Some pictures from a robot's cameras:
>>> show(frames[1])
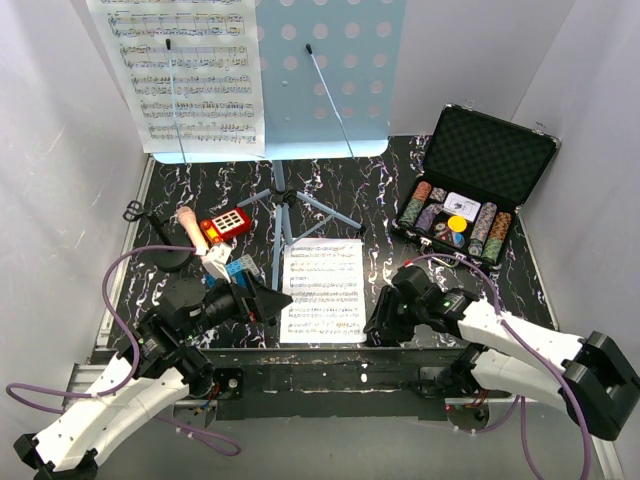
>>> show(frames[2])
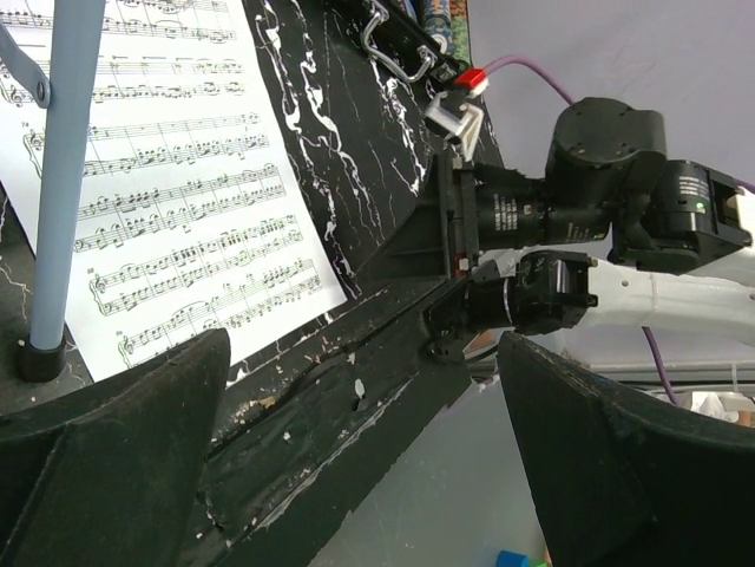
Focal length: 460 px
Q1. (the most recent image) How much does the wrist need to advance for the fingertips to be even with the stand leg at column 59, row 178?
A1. 6.0 cm

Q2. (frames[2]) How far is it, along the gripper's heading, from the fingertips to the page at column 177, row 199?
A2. 16.9 cm

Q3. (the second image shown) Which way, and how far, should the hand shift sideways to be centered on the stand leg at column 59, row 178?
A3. left by 11.5 cm

